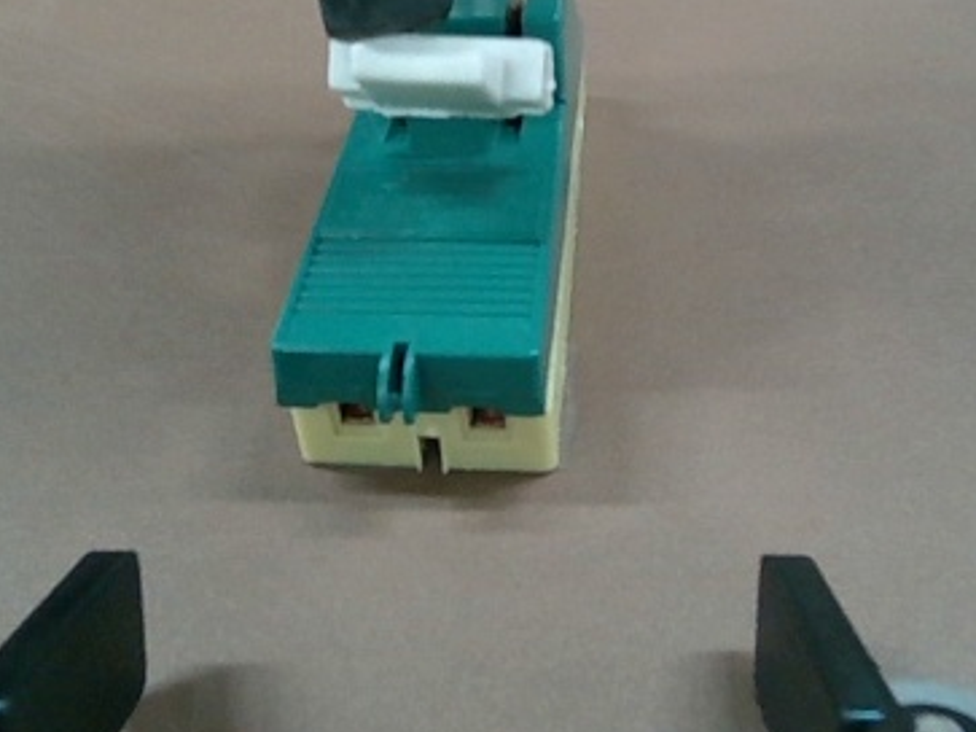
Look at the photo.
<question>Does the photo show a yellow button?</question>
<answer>no</answer>
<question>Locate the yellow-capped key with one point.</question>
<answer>I don't see any yellow-capped key in this image.</answer>
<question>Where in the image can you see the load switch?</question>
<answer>(428,278)</answer>
